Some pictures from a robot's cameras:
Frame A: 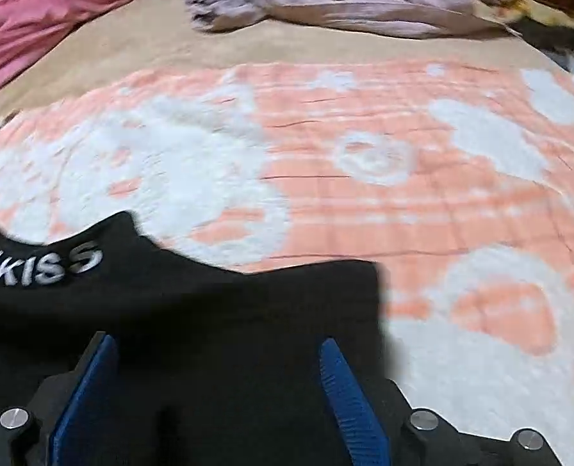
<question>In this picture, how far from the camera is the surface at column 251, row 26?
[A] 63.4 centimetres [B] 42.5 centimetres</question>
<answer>A</answer>
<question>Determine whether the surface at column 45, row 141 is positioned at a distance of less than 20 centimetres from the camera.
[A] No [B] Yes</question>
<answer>A</answer>
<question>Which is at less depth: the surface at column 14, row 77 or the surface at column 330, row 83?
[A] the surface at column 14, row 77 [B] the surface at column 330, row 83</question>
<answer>B</answer>
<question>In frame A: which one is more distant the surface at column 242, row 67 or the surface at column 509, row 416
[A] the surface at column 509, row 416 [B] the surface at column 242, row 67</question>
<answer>B</answer>
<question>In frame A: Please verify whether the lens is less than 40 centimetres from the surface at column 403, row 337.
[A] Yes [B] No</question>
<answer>A</answer>
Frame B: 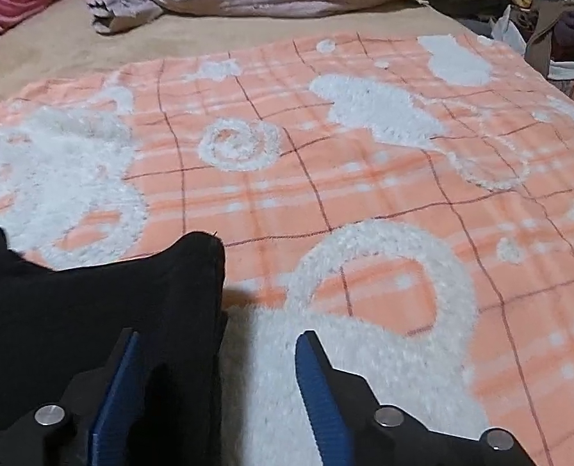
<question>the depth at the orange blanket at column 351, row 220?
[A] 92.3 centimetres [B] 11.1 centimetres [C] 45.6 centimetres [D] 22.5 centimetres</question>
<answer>D</answer>
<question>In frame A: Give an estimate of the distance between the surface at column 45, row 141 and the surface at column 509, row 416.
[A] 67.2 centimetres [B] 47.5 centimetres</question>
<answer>B</answer>
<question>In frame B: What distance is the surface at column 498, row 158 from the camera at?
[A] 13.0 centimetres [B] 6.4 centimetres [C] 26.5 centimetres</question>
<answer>C</answer>
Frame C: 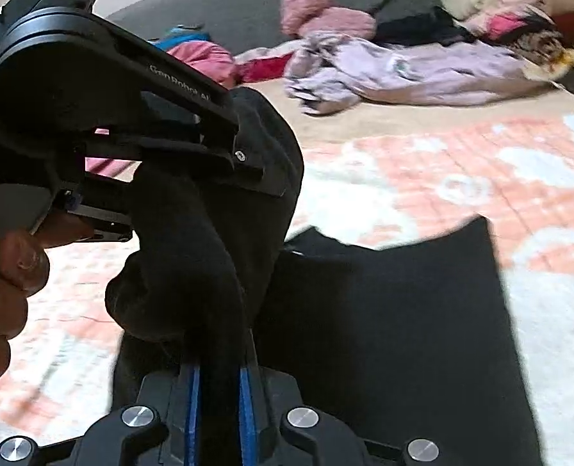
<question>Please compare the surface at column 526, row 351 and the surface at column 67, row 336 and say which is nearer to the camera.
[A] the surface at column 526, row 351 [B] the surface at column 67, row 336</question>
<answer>A</answer>
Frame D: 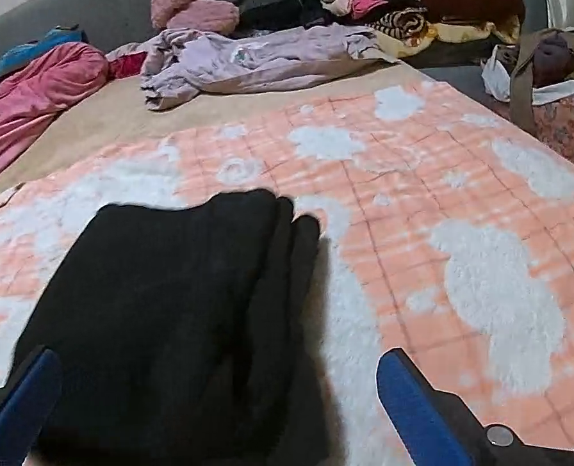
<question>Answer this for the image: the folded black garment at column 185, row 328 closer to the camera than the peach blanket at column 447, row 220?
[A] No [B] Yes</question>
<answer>B</answer>
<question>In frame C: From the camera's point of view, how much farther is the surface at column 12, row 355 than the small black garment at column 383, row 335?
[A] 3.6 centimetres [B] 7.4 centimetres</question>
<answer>B</answer>
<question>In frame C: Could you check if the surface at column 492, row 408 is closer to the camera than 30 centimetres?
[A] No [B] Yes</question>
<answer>B</answer>
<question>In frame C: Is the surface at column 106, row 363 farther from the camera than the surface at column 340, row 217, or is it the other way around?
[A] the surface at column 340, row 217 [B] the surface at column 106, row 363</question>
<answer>A</answer>
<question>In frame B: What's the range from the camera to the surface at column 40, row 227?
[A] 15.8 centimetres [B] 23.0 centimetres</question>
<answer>B</answer>
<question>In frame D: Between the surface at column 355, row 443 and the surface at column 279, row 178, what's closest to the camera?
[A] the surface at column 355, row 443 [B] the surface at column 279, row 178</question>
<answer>A</answer>
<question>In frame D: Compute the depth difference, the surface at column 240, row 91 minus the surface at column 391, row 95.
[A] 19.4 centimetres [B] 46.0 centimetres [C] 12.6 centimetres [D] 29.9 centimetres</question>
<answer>A</answer>
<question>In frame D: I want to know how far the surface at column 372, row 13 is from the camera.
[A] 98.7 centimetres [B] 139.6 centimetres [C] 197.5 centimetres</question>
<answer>B</answer>
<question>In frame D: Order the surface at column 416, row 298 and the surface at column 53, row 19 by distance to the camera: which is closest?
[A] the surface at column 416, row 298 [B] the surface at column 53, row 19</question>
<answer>A</answer>
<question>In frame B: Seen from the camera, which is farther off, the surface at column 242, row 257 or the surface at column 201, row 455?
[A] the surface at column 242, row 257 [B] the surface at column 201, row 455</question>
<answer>A</answer>
